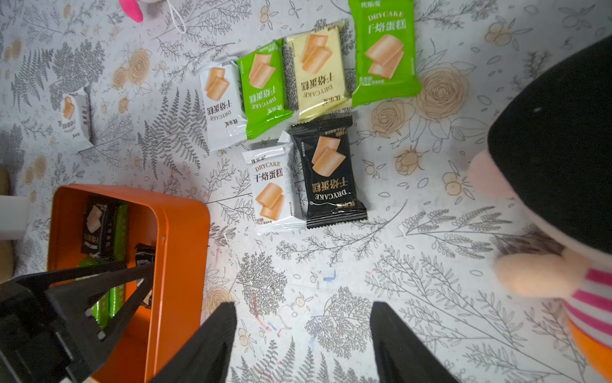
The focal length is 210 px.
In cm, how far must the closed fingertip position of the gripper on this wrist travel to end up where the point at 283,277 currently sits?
12.4

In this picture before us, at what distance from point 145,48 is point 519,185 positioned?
41.2 cm

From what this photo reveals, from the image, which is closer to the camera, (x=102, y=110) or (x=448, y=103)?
(x=448, y=103)

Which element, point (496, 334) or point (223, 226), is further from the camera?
point (223, 226)

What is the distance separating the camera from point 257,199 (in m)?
0.207

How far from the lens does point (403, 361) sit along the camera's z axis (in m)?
0.067

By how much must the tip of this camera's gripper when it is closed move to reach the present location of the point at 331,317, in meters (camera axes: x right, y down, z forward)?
(0.026, 0.058, 0.102)

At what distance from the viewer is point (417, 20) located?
0.577 ft

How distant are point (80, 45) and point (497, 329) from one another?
2.010 feet

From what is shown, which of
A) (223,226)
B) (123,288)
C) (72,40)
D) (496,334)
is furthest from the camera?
(72,40)

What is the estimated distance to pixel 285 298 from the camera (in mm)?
214

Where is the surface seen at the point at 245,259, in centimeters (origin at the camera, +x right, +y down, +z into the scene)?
(-6.2, 6.8, 23.0)

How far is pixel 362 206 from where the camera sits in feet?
0.593

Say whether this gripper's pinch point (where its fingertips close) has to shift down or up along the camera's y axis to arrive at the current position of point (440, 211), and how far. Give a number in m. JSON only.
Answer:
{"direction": "up", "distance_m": 0.036}

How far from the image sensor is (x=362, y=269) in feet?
0.618

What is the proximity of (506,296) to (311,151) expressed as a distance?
0.176 meters

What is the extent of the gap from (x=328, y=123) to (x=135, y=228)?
28.4cm

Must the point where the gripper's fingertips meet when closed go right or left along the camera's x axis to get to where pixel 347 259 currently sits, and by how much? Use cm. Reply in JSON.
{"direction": "right", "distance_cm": 4.0}

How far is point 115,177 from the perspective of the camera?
0.306 m

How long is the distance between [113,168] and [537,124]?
0.434 meters

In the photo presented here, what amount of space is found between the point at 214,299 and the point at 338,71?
0.255 metres

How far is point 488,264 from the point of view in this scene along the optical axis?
158 millimetres

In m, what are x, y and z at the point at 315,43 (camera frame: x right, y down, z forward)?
(0.011, -0.122, 0.189)

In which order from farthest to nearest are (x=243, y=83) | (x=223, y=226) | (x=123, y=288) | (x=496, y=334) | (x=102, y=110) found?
(x=102, y=110)
(x=123, y=288)
(x=223, y=226)
(x=243, y=83)
(x=496, y=334)

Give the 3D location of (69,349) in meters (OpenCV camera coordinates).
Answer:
(-0.170, 0.108, 0.156)

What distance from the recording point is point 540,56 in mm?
150
